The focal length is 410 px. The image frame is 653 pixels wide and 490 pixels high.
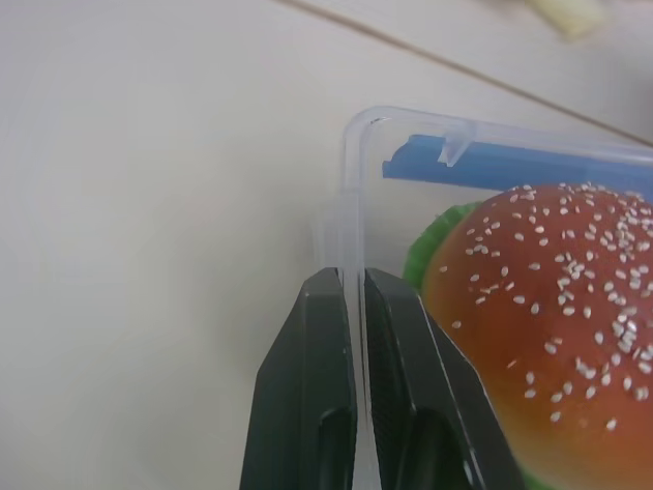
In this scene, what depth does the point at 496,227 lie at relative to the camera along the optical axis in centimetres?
11.0

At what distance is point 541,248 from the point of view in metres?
0.102

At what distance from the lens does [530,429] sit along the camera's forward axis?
0.296 ft

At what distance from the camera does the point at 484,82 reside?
23.9 centimetres

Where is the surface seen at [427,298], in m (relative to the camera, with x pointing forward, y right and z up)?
(0.116, 0.029, -0.015)

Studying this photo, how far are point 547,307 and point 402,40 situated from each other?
196 mm

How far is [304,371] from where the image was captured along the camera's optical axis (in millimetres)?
62

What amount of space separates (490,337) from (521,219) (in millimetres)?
34

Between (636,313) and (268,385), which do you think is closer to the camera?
(268,385)

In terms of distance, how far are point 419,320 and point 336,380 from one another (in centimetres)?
2.0

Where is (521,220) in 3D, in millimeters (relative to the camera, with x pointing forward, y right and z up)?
(109, 52, 7)

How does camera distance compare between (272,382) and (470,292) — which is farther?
(470,292)

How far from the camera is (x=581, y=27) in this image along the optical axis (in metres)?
0.279

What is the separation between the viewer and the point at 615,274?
0.319 feet

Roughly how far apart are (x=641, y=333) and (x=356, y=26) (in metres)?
0.212

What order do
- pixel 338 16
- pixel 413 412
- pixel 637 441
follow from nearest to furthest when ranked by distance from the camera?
pixel 413 412 → pixel 637 441 → pixel 338 16

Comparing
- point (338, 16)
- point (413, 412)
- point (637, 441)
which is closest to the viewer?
point (413, 412)

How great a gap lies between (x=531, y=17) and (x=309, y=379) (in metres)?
0.309

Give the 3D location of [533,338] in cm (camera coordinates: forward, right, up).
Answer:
(9.2, 4.7, -2.1)

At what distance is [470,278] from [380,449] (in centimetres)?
5.3

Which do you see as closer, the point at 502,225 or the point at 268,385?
the point at 268,385

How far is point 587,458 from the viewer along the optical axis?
3.39 inches

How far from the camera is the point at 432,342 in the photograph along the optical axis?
0.069 m
